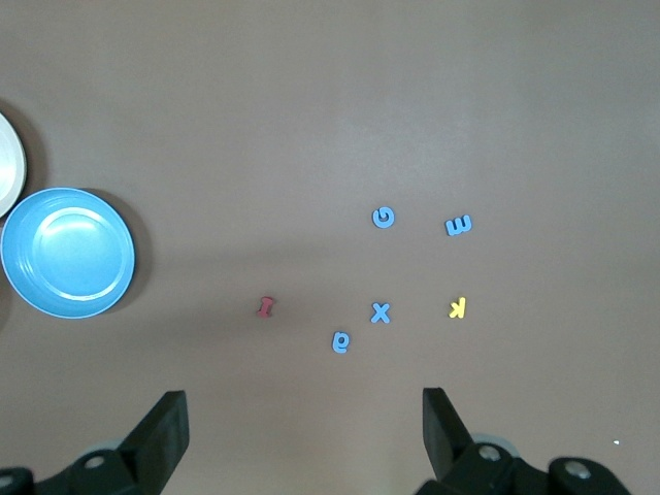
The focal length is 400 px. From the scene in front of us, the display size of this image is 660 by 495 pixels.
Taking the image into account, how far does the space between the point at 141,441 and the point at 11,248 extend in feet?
2.077

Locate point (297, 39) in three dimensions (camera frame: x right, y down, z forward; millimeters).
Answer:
(-50, -301, 569)

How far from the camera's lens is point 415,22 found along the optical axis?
1.851 feet

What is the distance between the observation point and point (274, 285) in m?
0.625

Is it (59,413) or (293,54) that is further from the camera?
(59,413)

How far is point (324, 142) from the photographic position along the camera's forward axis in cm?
59.2

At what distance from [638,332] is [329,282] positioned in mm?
502

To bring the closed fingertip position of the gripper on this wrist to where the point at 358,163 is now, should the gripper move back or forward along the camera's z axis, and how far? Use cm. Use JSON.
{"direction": "forward", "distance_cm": 43.3}

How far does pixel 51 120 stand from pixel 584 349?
897 mm

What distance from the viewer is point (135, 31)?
0.567m

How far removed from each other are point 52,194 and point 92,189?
0.052 m

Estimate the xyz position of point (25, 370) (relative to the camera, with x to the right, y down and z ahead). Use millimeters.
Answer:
(-498, 197, 641)

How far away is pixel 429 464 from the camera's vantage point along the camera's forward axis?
0.663 metres

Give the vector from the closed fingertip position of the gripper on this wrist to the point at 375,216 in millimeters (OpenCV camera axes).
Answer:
(76, -110, 441)

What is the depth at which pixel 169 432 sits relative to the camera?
0.131 m

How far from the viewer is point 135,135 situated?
58.9cm

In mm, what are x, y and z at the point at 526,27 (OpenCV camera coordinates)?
(277, -317, 565)

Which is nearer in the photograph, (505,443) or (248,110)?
(248,110)

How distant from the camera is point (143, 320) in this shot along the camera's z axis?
2.067 ft

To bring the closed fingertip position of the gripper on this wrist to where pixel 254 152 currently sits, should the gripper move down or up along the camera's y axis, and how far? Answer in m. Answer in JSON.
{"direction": "up", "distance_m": 0.204}

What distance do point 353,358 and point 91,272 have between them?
427 millimetres

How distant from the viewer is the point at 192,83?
1.898 feet

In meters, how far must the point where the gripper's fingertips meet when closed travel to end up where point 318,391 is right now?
0.515

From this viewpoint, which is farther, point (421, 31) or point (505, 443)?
point (505, 443)

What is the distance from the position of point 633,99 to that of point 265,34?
1.787 ft
